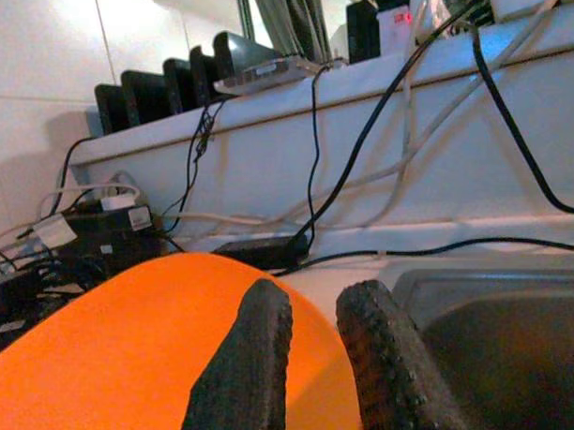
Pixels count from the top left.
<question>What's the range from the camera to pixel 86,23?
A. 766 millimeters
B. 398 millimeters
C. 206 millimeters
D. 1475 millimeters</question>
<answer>A.</answer>
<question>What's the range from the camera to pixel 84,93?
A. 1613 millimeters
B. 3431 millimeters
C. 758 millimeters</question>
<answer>C.</answer>
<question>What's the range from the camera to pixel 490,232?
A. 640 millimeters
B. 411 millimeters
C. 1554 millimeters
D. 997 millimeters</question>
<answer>B.</answer>
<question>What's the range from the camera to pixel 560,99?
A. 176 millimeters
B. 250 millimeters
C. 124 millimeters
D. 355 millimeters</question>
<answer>D.</answer>
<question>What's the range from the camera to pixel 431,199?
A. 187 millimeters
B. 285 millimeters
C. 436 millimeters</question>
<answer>C.</answer>
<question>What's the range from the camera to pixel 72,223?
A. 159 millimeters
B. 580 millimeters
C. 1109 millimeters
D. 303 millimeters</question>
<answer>B.</answer>
